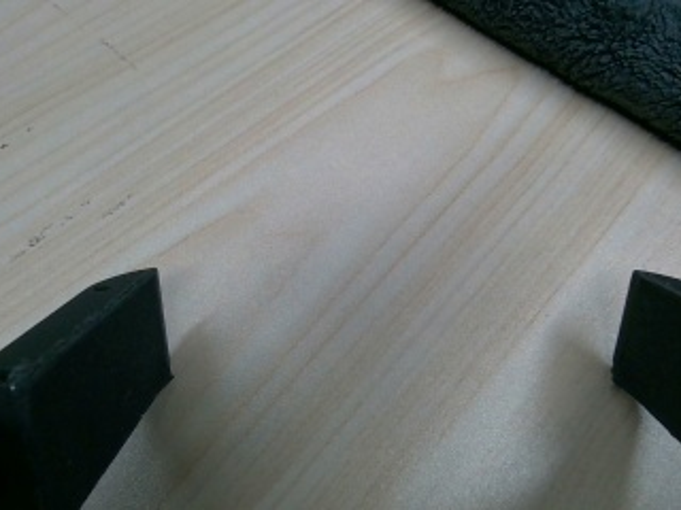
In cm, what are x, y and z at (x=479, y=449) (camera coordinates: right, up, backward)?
(2.8, -3.9, -9.0)

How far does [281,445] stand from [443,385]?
3.5cm

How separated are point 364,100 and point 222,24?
5.6cm

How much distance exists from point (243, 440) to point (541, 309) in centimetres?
7.0

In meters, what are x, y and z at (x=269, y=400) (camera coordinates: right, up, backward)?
(-0.015, -0.030, -0.096)

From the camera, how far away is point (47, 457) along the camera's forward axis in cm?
5.7

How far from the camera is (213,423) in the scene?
0.094 m

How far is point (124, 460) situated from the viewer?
0.298 ft

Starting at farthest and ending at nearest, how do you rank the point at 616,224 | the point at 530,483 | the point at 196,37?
the point at 196,37 → the point at 616,224 → the point at 530,483

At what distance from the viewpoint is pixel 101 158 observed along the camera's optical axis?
124mm

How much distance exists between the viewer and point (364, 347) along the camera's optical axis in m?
0.100

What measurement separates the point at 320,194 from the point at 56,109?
0.267 feet

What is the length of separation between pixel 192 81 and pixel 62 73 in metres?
0.040

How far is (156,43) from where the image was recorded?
143mm

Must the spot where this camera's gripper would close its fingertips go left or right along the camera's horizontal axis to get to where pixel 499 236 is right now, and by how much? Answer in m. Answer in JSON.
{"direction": "right", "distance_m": 0.027}

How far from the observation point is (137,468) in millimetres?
90

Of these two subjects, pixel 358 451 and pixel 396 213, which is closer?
pixel 358 451

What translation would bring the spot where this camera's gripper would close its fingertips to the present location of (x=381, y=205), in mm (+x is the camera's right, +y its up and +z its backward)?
(-1, 20, -3)

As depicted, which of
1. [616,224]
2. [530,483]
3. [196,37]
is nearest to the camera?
[530,483]

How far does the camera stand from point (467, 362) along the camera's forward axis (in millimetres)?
98

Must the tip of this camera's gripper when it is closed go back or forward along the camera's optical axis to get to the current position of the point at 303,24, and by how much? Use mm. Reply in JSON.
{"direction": "forward", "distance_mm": 33}

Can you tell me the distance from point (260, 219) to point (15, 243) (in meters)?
0.059

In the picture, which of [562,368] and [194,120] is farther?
[194,120]

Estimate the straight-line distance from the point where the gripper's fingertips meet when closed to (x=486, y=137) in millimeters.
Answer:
50

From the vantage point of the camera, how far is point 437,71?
0.447ft

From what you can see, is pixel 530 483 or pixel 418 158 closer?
pixel 530 483

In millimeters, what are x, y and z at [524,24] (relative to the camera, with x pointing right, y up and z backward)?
(54, 67, -133)
